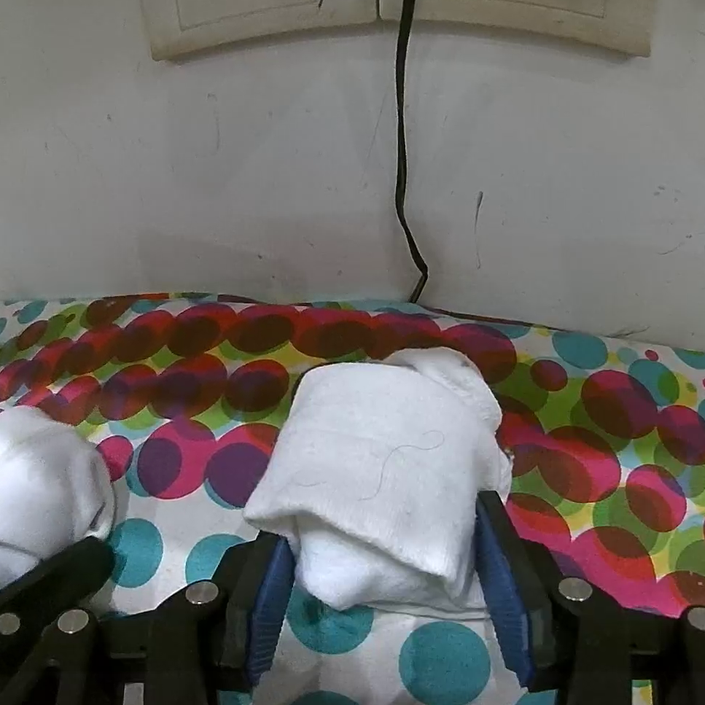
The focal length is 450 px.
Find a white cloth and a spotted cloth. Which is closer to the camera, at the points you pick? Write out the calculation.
White cloth: at (385, 454), depth: about 9.6 cm
Spotted cloth: at (676, 477), depth: about 12.9 cm
Comparison: 9.6 < 12.9
Answer: white cloth
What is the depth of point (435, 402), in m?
0.10
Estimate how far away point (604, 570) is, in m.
0.11
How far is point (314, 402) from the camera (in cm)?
11.0
